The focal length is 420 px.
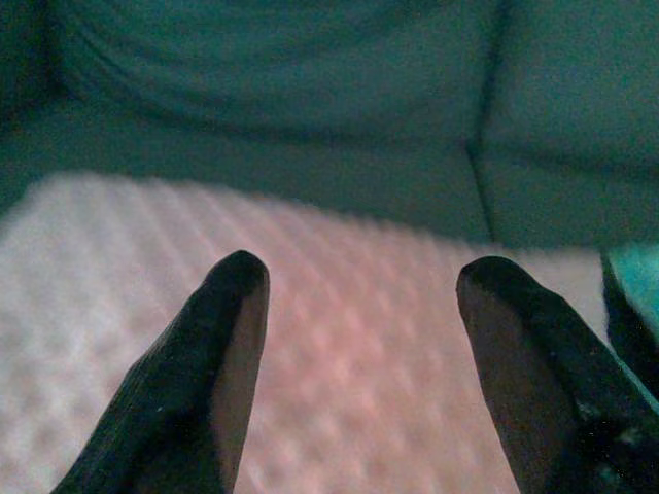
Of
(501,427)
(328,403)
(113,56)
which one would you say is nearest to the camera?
(501,427)

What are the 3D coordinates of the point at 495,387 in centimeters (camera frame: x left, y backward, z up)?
(-3.5, -8.6, -3.0)

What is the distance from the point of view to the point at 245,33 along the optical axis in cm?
40.1

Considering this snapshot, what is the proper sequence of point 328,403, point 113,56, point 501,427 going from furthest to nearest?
point 113,56, point 328,403, point 501,427

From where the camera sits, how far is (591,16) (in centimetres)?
41.3

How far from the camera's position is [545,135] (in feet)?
1.502

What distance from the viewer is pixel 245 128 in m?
0.443

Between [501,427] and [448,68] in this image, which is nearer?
[501,427]

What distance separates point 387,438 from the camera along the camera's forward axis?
168mm

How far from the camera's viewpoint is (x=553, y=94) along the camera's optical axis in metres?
0.441

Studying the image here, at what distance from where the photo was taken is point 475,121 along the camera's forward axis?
18.83 inches

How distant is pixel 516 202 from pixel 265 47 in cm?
30.0

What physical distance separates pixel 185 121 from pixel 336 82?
164 mm

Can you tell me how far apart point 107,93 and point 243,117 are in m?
0.148

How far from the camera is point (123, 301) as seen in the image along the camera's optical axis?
0.201 metres

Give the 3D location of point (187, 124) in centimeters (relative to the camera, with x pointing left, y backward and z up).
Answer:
(15.0, -44.2, 12.8)

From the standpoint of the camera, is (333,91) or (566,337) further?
(333,91)

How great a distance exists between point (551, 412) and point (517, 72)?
47.0 centimetres

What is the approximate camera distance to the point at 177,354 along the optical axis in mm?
63

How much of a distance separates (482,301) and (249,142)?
39.0cm

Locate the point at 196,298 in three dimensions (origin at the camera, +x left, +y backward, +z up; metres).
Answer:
(0.025, -0.077, -0.010)

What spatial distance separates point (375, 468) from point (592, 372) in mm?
123

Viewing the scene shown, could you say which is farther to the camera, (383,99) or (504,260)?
(383,99)
